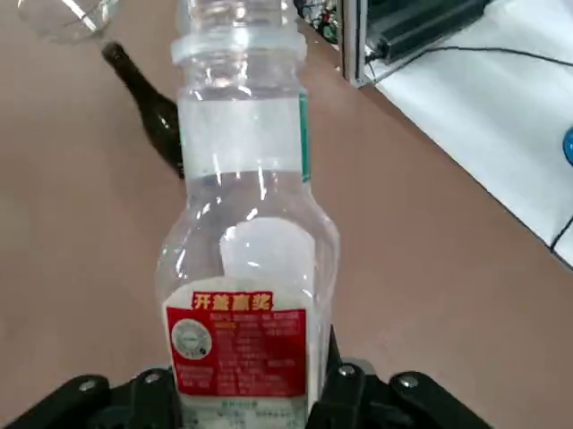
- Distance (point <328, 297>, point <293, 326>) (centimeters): 2.0
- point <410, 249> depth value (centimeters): 57.3
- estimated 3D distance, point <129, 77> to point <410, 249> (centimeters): 50.6
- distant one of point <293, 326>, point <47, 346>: point <47, 346>
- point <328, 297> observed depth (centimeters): 11.3
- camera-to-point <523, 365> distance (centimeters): 48.2
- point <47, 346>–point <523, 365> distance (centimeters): 76.3
